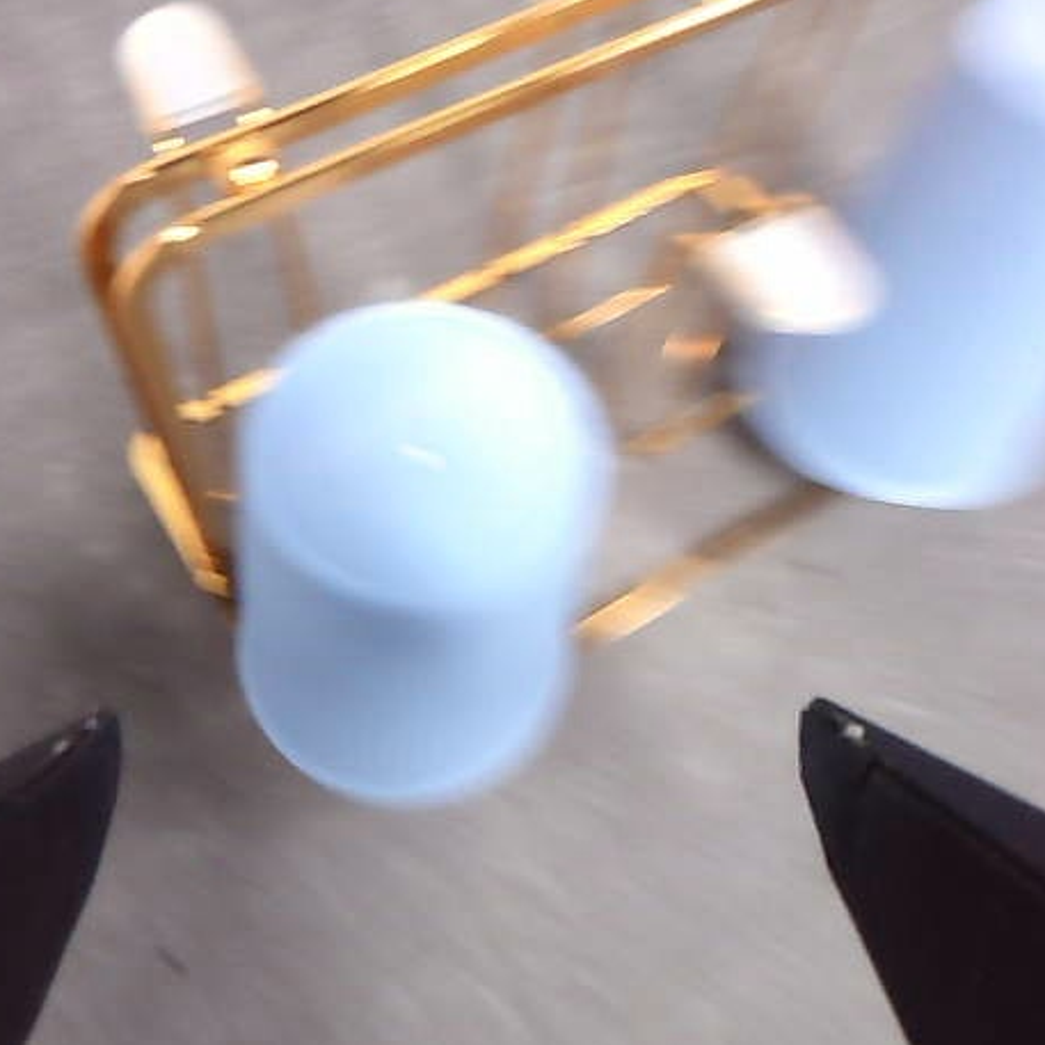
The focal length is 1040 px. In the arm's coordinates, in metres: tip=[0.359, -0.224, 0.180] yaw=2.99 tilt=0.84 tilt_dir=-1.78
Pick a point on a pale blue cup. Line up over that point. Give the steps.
Pale blue cup: at (428, 453)
Going straight down, the gripper lands at: (425, 916)
Error right in the picture ≈ -0.004 m
Error up in the picture ≈ 0.054 m
Picture right, in the arm's axes = (cos(yaw), sin(yaw)) = (cos(2.99), sin(2.99)) = (-0.989, 0.151)
Picture up, in the arm's axes = (-sin(yaw), cos(yaw)) = (-0.151, -0.989)
Move = error right × picture right + error up × picture up = -0.004 × (-0.989, 0.151) + 0.054 × (-0.151, -0.989) = (-0.004, -0.054) m
Target = tip + move = (0.359, -0.224) + (-0.004, -0.054) = (0.355, -0.278) m
Length of the move = √((-0.004)² + (-0.054)²) = 0.054 m
Lined up to begin with (within 0.02 m)? 0.054 ≥ 0.02, so no
